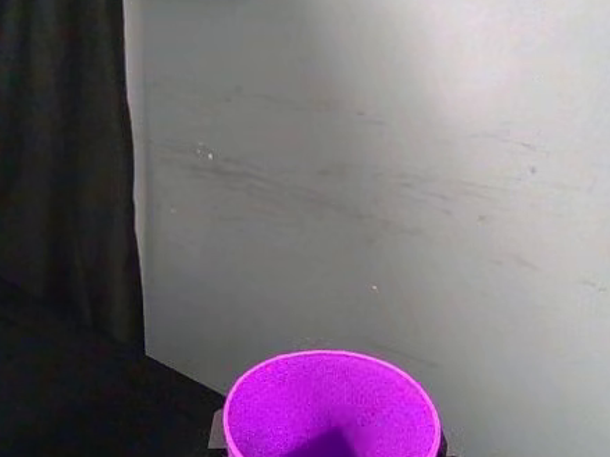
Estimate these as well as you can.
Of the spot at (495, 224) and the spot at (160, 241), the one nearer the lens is the spot at (495, 224).
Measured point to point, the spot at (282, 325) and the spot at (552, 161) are 48cm apart.
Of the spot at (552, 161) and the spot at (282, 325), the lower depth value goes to the spot at (552, 161).
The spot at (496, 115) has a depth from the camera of 65cm.
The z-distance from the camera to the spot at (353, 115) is 75cm.
